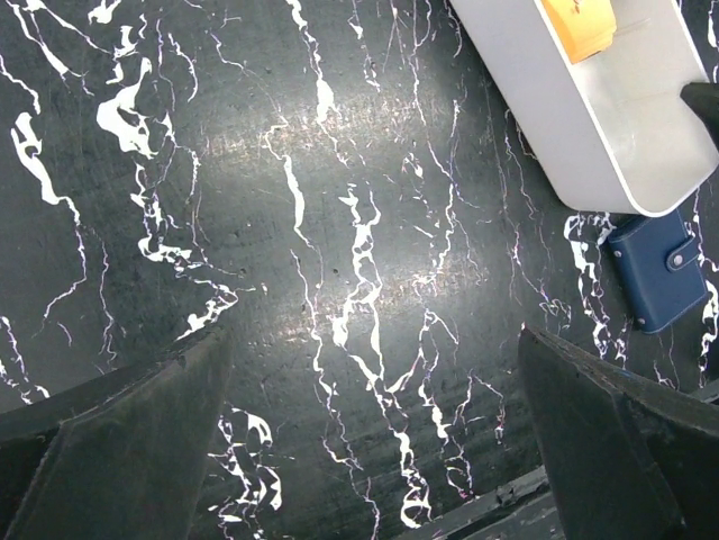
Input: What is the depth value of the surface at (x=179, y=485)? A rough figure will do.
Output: 11 cm, roughly.
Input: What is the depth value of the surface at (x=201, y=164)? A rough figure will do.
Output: 31 cm, roughly.
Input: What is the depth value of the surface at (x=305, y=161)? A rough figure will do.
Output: 33 cm, roughly.
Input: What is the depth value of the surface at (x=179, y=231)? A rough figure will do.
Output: 32 cm, roughly.
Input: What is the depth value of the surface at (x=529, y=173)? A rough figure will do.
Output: 39 cm, roughly.
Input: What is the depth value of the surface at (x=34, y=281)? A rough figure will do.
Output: 30 cm, roughly.
